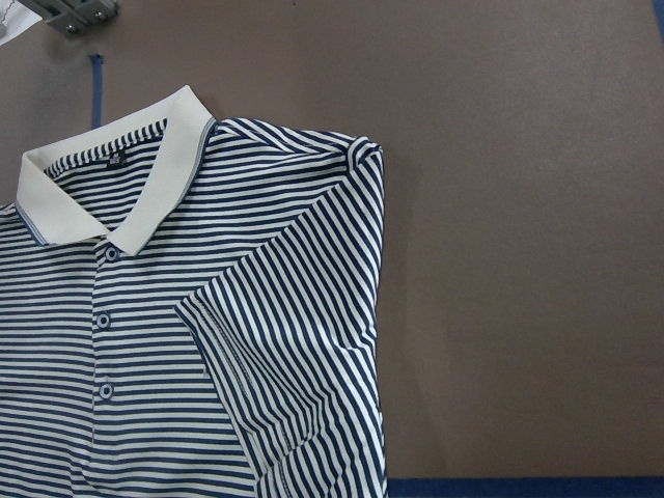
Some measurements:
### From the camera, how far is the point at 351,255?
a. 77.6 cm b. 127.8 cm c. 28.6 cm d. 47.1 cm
c

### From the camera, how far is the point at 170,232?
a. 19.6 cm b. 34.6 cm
b

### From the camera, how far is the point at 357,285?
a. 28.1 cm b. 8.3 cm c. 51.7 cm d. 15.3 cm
a

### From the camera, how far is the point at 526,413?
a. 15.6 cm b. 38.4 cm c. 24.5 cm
c

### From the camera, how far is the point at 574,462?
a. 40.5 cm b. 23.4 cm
b

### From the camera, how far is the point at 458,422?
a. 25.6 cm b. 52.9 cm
a

